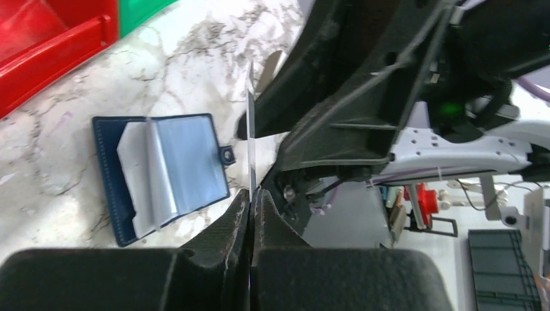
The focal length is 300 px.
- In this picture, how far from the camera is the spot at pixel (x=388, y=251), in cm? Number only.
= 3.4
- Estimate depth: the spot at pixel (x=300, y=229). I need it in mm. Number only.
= 502
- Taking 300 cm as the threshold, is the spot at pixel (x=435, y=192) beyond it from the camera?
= no
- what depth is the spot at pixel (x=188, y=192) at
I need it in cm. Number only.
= 30.9
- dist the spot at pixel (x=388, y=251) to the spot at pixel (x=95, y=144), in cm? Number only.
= 24.2
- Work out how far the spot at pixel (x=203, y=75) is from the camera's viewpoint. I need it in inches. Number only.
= 14.5
